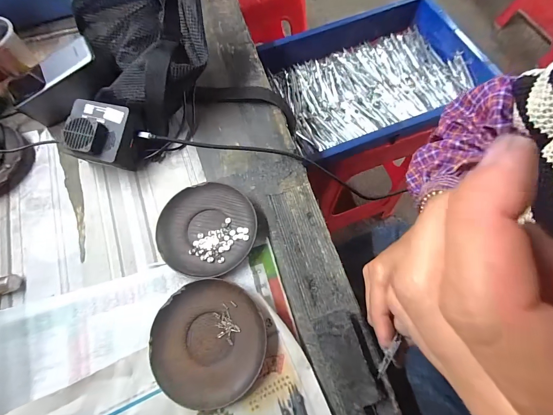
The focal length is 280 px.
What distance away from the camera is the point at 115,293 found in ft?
1.033

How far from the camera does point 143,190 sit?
1.197 ft

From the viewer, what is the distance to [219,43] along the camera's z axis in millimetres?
442

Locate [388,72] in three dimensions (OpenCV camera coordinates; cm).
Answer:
(23.5, -28.5, 58.1)

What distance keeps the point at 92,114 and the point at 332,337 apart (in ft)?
1.258

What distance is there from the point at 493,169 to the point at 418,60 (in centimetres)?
66.0

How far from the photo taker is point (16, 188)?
1.193 feet

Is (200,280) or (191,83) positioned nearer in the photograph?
(200,280)

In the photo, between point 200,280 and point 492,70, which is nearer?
point 200,280

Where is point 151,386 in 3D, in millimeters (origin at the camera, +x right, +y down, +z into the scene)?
(-128, 182, 281)

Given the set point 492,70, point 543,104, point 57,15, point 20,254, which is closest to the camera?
point 543,104

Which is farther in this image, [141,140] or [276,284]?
[141,140]

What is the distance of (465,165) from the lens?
0.315 m

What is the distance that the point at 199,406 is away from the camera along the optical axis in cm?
26.5

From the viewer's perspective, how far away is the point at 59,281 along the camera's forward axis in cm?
32.1

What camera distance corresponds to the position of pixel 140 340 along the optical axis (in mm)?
295

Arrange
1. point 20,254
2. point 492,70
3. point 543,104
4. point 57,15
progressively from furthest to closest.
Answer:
point 492,70, point 57,15, point 20,254, point 543,104

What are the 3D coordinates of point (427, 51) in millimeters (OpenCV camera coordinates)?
(327, -339, 601)

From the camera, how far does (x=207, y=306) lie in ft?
0.988

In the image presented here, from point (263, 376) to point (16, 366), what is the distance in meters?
0.263

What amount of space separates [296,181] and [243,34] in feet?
0.918

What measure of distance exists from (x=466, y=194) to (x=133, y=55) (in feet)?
1.654

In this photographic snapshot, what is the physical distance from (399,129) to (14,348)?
604 millimetres
